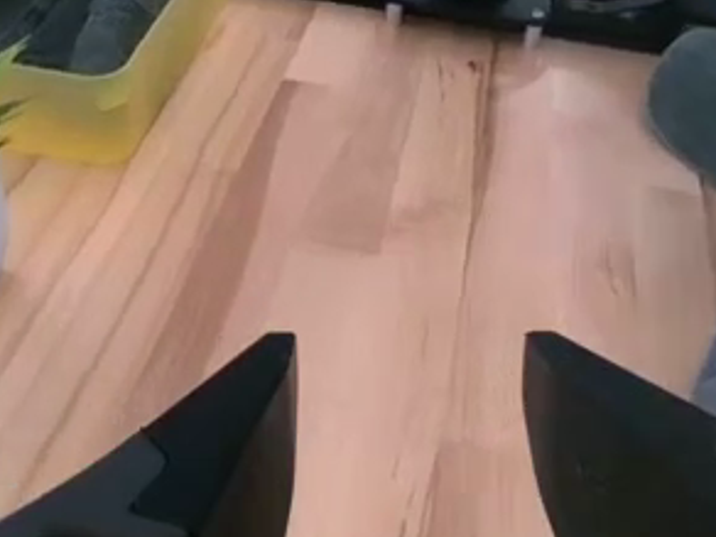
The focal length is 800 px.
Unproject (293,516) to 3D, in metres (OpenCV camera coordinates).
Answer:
(-0.027, 0.100, 0.325)

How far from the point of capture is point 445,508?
13.12 inches

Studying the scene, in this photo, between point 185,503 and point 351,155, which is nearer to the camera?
point 185,503

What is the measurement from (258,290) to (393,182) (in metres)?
0.119

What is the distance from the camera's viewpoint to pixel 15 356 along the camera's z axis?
0.367 m

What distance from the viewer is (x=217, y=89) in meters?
0.530

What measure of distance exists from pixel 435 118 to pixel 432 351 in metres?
0.198

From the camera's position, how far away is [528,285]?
42.7 centimetres

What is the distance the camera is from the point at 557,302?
1.377 ft

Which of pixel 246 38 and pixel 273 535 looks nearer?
pixel 273 535

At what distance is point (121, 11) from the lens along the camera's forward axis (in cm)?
47.6

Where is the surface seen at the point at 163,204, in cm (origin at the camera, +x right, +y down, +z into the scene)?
(-11.1, -3.6, 44.8)

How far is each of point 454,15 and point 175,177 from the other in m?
0.265

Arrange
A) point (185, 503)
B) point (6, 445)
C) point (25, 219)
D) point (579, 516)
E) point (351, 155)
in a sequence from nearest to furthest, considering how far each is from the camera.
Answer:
point (185, 503) < point (579, 516) < point (6, 445) < point (25, 219) < point (351, 155)

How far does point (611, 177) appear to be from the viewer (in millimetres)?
498

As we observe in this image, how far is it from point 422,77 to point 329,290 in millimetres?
220

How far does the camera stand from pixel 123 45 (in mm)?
467

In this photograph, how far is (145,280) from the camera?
1.334 feet

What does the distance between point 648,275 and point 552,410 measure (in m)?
0.372

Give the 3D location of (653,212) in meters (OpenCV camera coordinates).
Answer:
(0.177, -0.034, 0.478)

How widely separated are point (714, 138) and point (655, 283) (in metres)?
0.133

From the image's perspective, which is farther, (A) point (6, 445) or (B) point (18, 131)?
(B) point (18, 131)

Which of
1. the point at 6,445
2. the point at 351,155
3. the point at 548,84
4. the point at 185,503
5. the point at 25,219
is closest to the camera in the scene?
the point at 185,503
